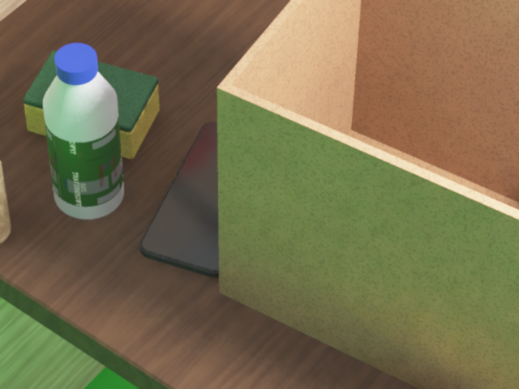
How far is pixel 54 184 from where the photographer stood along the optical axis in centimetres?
131.7

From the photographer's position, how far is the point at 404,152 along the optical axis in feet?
4.500

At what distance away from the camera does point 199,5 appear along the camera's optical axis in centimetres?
148.4

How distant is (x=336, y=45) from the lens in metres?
1.271

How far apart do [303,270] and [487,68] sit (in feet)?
0.675

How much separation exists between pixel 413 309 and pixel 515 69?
0.661 ft

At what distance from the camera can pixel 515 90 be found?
125.7 cm

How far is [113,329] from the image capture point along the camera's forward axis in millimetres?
1260

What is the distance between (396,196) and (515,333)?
125 millimetres

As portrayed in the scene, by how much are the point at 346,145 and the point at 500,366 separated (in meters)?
0.196

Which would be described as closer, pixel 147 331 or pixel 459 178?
pixel 147 331

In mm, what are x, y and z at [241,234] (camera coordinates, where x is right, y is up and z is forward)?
(-13, -28, 1216)

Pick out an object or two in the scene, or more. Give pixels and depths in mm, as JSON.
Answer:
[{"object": "bottle", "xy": [83, 135], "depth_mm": 1255}]

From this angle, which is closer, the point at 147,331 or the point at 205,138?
the point at 147,331

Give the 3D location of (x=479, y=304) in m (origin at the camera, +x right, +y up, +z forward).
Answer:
(0.144, -0.072, 1.124)

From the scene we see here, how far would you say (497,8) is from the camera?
1211 mm

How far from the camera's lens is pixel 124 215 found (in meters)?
1.330

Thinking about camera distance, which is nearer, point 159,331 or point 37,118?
point 159,331
